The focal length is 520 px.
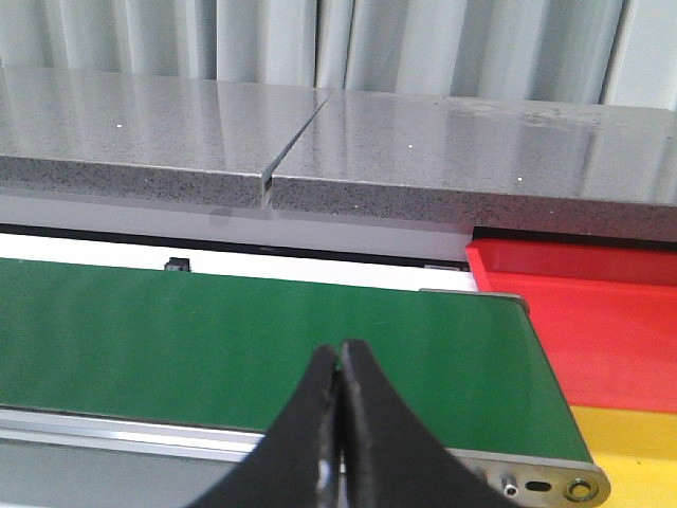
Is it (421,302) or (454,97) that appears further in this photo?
(454,97)

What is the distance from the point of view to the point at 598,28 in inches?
40.10

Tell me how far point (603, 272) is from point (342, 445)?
1.770ft

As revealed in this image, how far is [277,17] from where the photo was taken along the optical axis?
1.045m

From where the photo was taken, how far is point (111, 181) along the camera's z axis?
0.553 metres

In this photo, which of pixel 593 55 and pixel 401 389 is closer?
pixel 401 389

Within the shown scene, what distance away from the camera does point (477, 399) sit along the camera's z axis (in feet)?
0.938

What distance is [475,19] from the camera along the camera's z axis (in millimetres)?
1050

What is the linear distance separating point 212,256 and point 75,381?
0.968 ft

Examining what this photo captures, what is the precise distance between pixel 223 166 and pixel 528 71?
0.771 meters

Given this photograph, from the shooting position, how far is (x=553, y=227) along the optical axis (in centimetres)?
52.8

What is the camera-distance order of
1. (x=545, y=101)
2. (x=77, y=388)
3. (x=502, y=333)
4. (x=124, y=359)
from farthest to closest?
(x=545, y=101), (x=502, y=333), (x=124, y=359), (x=77, y=388)

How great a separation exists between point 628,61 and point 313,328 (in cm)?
99.8

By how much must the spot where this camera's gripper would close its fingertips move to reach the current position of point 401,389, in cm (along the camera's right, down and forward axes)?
(3.4, 5.0, 17.3)

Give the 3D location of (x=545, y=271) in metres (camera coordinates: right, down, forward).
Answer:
(0.224, 0.032, 0.557)

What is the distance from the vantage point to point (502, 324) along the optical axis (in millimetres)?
352

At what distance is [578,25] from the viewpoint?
3.393 feet

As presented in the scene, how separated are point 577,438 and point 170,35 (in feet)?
3.643

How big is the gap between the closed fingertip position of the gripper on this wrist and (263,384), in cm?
18.3

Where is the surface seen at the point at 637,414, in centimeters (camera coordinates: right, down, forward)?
(19.4, 11.1, 33.7)

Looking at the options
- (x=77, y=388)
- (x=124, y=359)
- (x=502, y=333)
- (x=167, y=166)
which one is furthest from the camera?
(x=167, y=166)

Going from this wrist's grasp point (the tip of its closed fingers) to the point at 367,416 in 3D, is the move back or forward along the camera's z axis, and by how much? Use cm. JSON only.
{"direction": "back", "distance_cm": 3.5}

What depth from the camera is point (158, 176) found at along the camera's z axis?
0.544 meters

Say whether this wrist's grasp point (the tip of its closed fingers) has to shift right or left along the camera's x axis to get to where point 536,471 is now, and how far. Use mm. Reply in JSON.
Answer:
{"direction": "right", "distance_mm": 92}

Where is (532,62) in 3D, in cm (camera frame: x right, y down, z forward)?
(40.0, -36.2, 106.4)

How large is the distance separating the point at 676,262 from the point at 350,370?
1.852ft

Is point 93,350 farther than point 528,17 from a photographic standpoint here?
No
